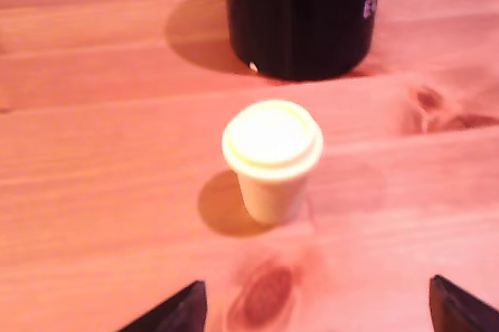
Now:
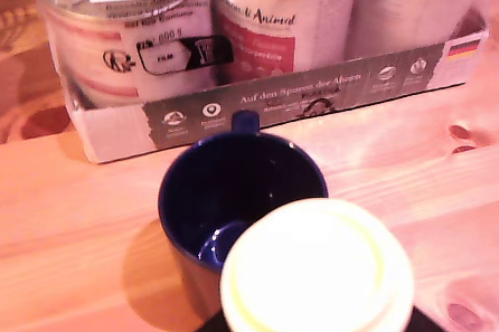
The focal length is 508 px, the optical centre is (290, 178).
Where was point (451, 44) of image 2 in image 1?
out of view
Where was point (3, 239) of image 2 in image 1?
out of view
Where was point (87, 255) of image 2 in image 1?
[132, 10]
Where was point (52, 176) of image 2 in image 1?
out of view
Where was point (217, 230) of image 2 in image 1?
out of view
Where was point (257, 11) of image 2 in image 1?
out of view
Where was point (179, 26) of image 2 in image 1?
out of view
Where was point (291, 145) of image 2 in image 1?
out of view
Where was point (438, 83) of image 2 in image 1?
out of view
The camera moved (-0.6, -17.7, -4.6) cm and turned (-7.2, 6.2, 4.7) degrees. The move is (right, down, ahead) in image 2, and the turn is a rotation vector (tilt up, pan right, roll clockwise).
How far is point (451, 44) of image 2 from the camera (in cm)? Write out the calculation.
Match in image 1: out of view, so can't triangulate
Depth ≈ 37.9 cm
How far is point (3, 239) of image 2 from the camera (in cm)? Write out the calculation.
Match in image 1: out of view, so can't triangulate
Depth ≈ 32.6 cm
